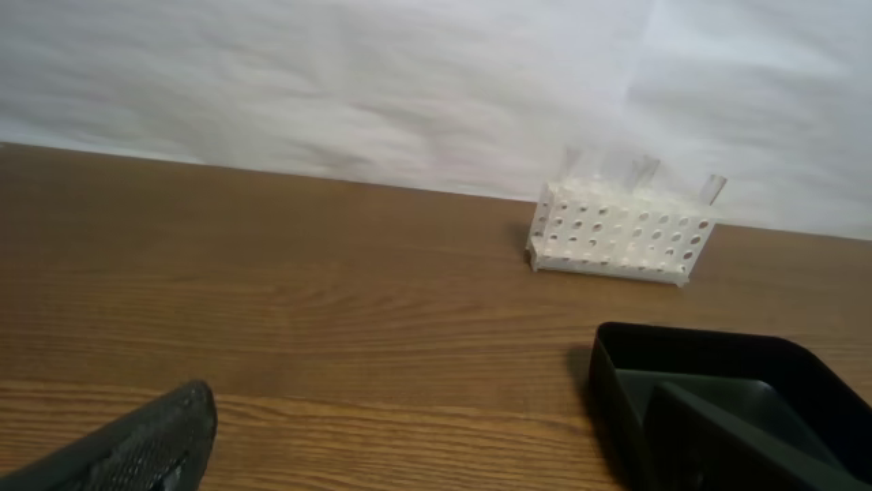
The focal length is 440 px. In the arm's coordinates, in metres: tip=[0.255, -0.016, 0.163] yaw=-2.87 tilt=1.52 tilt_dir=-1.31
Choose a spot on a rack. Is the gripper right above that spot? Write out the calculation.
Rack: pixel (620, 233)
Spot straight below the gripper: below the image
Offset right in the image ≈ 0.214 m
Offset up in the image ≈ 0.358 m
Image right, in the arm's axes = (cos(yaw), sin(yaw)) = (cos(-2.87), sin(-2.87)) = (-0.963, -0.268)
Image up, in the arm's axes = (-sin(yaw), cos(yaw)) = (0.268, -0.963)
Move = offset right × image right + offset up × image up = 0.214 × (-0.963, -0.268) + 0.358 × (0.268, -0.963) = (-0.110, -0.402) m
Target = tip + move = (0.255, -0.016) + (-0.110, -0.402) = (0.145, -0.418) m
Distance to move = √((-0.110)² + (-0.402)²) = 0.417 m
Lined up (within 0.02 m)? 0.417 ≥ 0.02, so no
